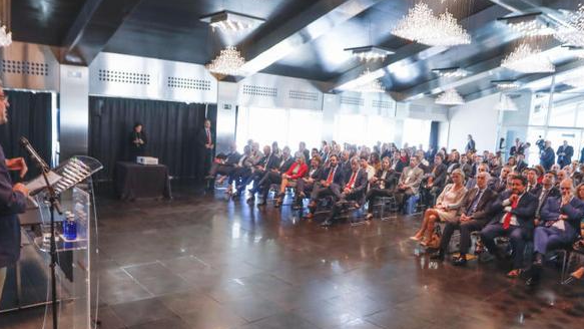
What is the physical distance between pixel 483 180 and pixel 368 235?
1753mm

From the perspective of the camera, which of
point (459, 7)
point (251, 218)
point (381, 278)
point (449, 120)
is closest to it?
point (381, 278)

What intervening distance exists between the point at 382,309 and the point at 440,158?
20.7 feet

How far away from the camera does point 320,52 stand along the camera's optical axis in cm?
1062

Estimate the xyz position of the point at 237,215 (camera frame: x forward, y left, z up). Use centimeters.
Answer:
(729, 91, -85)

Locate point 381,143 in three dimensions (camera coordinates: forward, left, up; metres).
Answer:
(14.72, -2.87, 0.64)

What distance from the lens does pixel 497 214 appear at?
5449mm

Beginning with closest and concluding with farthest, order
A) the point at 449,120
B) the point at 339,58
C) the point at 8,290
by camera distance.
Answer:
1. the point at 8,290
2. the point at 339,58
3. the point at 449,120

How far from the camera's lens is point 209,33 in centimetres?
866

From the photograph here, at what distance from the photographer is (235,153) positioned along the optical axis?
10.0 m

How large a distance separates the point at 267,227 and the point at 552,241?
3.59 m

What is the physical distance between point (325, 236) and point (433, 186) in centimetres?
313

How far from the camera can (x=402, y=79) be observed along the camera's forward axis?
1429 centimetres

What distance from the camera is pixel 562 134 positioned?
49.9ft

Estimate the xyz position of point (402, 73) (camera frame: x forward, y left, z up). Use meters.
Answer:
(13.42, -3.19, 2.62)

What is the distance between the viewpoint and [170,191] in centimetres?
864

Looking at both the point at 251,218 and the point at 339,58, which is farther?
the point at 339,58

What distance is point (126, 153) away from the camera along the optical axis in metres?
9.84

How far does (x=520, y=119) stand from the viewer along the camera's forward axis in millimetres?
16533

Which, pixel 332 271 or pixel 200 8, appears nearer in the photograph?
pixel 332 271

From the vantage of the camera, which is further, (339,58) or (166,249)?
(339,58)

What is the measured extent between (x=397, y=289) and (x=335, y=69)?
350 inches

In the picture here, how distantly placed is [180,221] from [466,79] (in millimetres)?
10677
